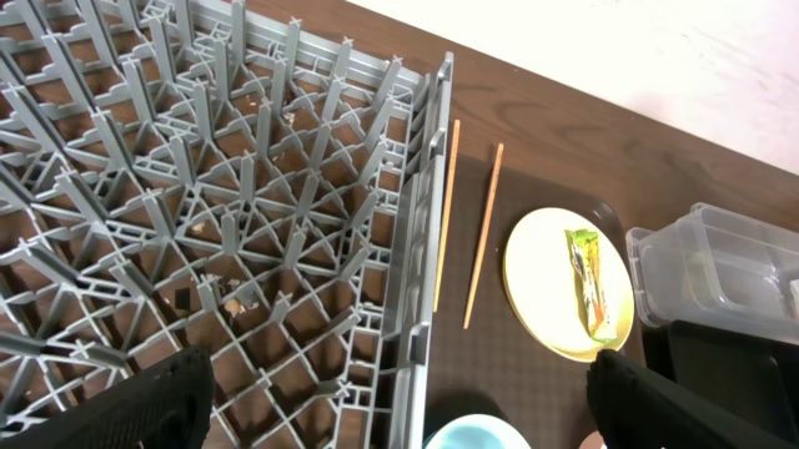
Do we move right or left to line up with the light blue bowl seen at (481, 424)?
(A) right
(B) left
(A) right
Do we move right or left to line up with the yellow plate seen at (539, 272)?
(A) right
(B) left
(A) right
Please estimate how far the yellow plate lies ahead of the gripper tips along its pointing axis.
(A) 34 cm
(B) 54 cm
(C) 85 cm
(A) 34 cm
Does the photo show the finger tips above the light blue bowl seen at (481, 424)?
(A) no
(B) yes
(B) yes
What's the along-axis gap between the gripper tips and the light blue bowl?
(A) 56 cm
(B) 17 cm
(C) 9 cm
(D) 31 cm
(B) 17 cm
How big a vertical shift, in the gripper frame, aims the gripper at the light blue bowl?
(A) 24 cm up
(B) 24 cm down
(B) 24 cm down
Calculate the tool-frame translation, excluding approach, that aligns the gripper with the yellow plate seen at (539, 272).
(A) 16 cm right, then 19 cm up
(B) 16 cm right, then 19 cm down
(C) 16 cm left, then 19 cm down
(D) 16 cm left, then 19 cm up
(B) 16 cm right, then 19 cm down
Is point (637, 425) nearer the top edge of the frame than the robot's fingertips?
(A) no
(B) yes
(A) no
